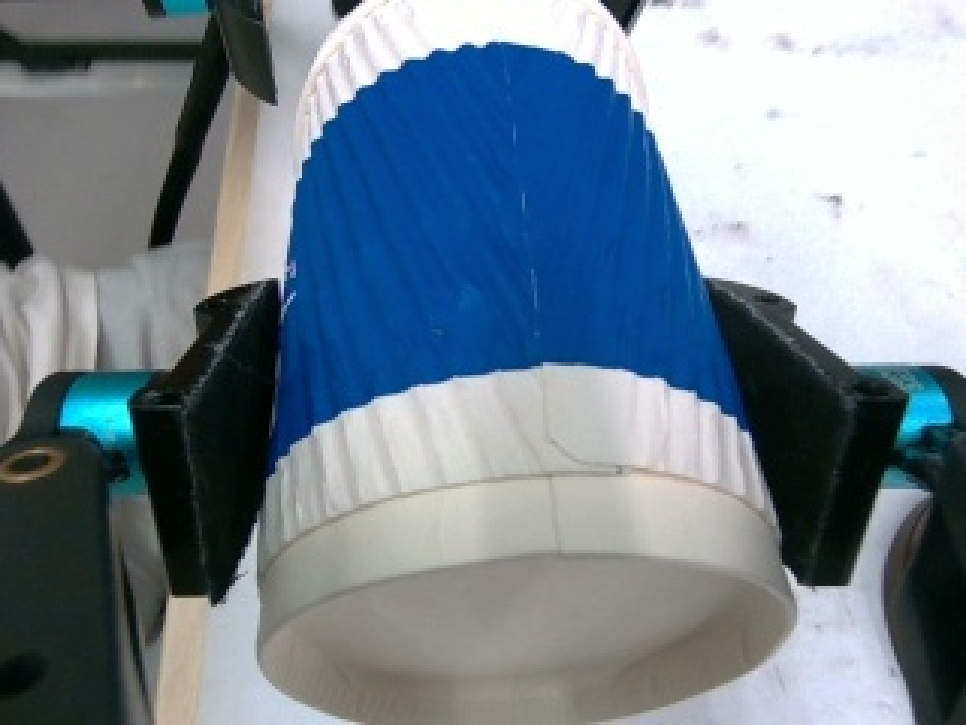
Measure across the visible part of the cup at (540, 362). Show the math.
Physical size ≈ 6.0 cm
Edges: (282, 362), (729, 362)
Size in pixels = 729 - 282 = 447 px
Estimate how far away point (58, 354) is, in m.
0.32
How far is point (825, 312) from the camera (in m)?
0.25
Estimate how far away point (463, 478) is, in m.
0.07
